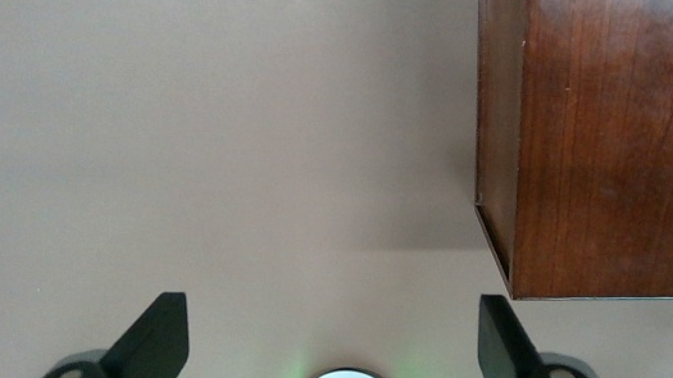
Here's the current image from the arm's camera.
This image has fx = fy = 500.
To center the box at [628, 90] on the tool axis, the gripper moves 22.2 cm right and 7.6 cm up.
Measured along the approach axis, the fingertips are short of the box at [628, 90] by 24.0 cm.
